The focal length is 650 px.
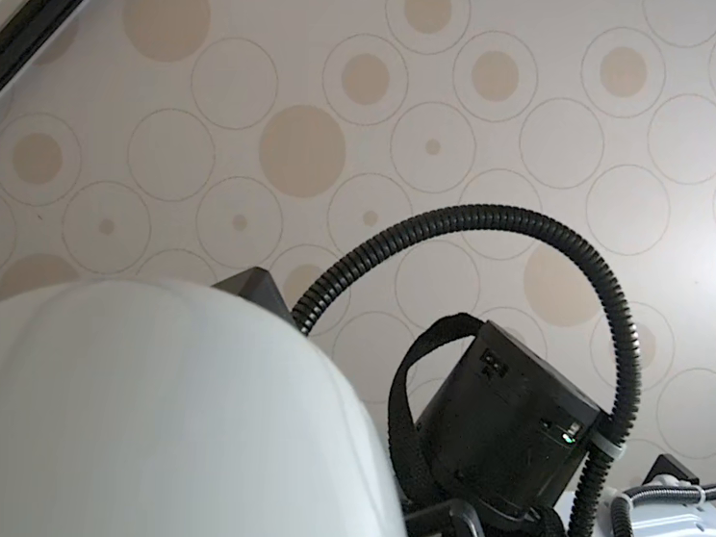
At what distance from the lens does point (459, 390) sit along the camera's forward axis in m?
0.255

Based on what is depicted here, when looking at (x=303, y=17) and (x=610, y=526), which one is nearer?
(x=610, y=526)

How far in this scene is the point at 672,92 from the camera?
2.525 feet

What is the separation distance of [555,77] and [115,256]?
572mm

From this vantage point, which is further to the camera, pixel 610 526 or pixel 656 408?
pixel 656 408

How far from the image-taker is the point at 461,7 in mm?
774

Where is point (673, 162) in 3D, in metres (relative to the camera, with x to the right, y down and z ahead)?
(0.389, -0.123, 0.772)

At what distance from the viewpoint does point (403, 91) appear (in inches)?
30.67

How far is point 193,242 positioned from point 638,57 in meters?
0.583

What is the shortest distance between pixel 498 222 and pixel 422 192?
556 mm

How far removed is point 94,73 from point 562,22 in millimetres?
570

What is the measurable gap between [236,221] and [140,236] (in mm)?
116

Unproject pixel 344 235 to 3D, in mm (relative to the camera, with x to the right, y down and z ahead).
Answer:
(-16, -39, 786)

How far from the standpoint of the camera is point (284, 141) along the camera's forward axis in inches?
30.90

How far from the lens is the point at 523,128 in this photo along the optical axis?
30.56 inches

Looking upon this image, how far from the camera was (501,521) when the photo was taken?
9.85 inches

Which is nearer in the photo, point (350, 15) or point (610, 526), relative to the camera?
point (610, 526)

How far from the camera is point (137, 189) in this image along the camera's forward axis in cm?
79.2

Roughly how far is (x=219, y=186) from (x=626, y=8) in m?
0.538

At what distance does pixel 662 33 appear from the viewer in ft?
2.519

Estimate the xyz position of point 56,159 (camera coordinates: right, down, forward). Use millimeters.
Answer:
(-360, -124, 793)
